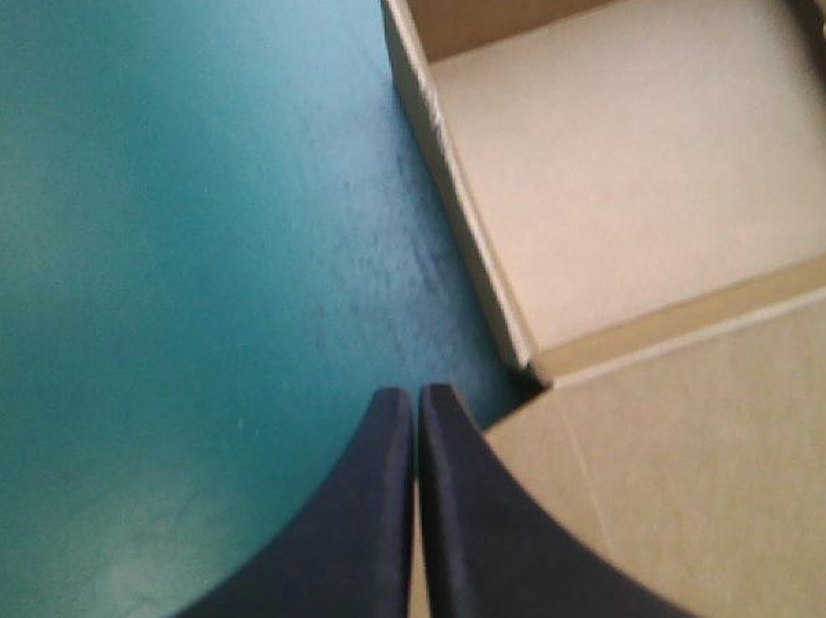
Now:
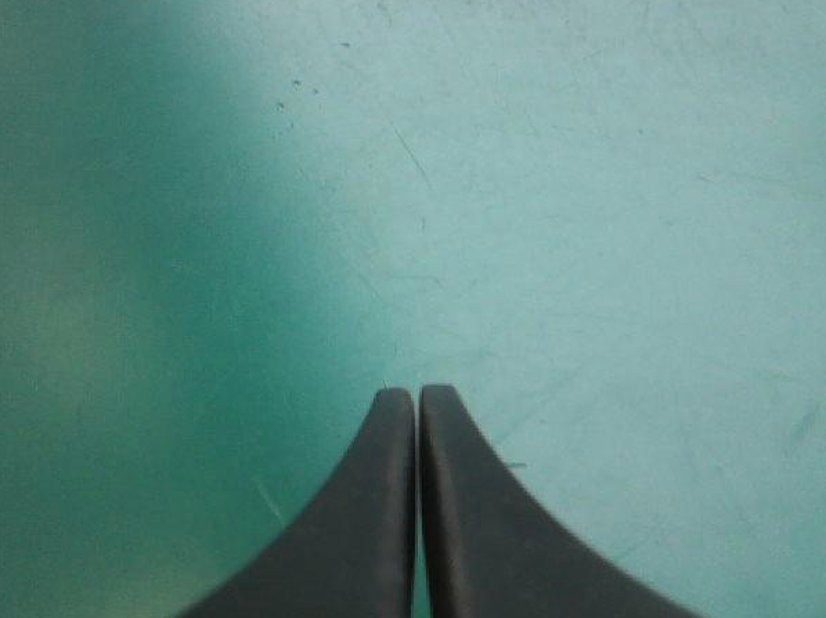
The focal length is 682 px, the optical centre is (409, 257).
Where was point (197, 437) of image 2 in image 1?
out of view
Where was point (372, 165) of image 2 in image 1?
hidden
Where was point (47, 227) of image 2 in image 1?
[29, 561]
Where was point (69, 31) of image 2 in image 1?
[31, 346]
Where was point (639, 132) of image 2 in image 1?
hidden
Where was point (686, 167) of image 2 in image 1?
hidden
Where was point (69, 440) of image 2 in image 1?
out of view
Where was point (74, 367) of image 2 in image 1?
out of view
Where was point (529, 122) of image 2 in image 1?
hidden
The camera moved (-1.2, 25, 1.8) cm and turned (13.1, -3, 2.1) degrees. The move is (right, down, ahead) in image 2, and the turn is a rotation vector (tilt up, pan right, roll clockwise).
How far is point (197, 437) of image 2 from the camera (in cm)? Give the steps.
Same point in image 1: out of view, so can't triangulate
Depth ≈ 25.5 cm
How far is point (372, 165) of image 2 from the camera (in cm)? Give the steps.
Same point in image 1: hidden, so can't triangulate
Depth ≈ 29.5 cm
